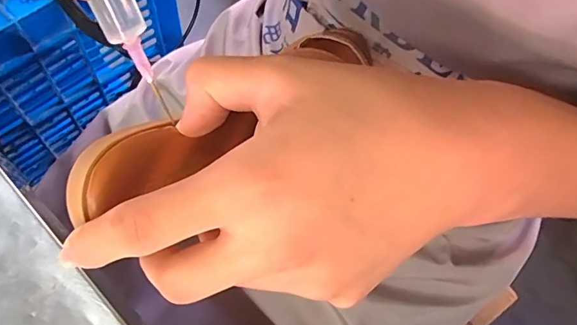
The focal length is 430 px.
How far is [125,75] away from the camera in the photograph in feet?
2.178

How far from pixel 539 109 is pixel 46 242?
0.879ft

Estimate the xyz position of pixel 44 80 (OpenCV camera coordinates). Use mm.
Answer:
(-335, -112, 561)

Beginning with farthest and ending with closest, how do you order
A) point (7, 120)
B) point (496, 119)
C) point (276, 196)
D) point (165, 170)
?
point (7, 120)
point (165, 170)
point (496, 119)
point (276, 196)

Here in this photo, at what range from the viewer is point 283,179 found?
0.478ft

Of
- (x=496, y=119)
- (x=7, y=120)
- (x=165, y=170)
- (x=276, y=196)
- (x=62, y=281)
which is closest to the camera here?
(x=276, y=196)

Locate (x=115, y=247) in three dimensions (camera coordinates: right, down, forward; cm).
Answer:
(-6.3, 3.1, 14.8)

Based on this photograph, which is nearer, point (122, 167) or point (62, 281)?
point (122, 167)

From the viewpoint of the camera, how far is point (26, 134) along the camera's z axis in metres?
0.596

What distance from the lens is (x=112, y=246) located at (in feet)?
0.485

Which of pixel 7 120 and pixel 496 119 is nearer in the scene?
pixel 496 119

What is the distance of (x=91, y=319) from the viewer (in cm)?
23.8

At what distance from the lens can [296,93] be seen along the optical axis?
6.36 inches

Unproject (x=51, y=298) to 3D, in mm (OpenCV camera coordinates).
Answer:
(-145, 83, 241)

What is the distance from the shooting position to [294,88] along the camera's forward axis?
16.3cm

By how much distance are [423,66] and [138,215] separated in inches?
8.31

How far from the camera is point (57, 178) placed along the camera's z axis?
1.413 feet

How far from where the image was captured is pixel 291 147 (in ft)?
0.490

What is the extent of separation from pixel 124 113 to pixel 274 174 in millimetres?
326

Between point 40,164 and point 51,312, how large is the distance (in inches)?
19.42

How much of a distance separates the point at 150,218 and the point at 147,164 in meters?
0.043

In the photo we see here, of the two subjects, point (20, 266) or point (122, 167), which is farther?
point (20, 266)

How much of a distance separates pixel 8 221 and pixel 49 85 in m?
0.377
